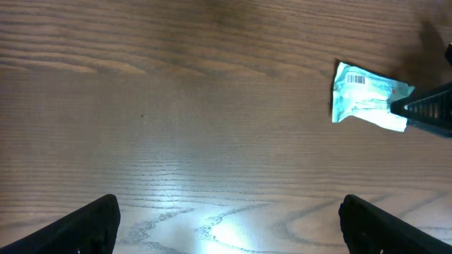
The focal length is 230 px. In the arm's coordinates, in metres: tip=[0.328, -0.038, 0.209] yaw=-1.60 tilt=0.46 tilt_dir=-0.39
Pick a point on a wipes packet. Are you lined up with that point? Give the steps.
Wipes packet: pixel (366, 92)
Where the gripper would land: (199, 147)
Offset right in the picture ≈ 0.249 m
Offset up in the picture ≈ 0.083 m
Picture right, in the arm's axes = (cos(yaw), sin(yaw)) = (cos(-1.60), sin(-1.60)) = (-0.029, -1.000)
Picture up, in the arm's axes = (-sin(yaw), cos(yaw)) = (1.000, -0.029)
Move = offset right × picture right + offset up × picture up = 0.249 × (-0.029, -1.000) + 0.083 × (1.000, -0.029) = (0.076, -0.251) m
Goal = tip + move = (0.328, -0.038) + (0.076, -0.251) = (0.404, -0.289) m
Length of the move = √(0.076² + (-0.251)²) = 0.262 m
Lined up (within 0.02 m)? 0.262 ≥ 0.02, so no
